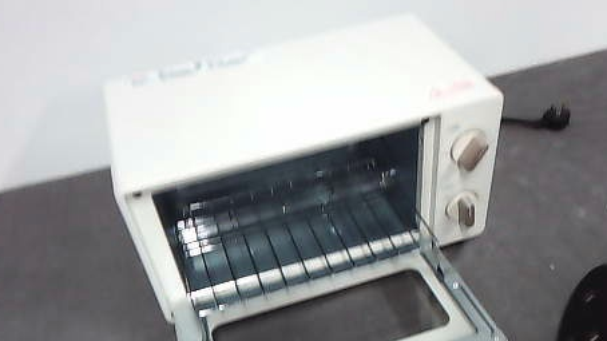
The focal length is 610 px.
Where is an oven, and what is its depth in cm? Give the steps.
Position in the image: (305, 82)
Edge pixels: (144, 269), (495, 162)
Apparent span = sqrt((495 - 144)^2 + (269 - 162)^2) = 367 px
True span: about 35.7 cm
Depth = focal length * true span / apparent span = 610 * 35.7 / 367 = 59.3 cm
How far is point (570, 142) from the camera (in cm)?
83.0
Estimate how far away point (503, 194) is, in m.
0.77
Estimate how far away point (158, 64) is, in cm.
82.3
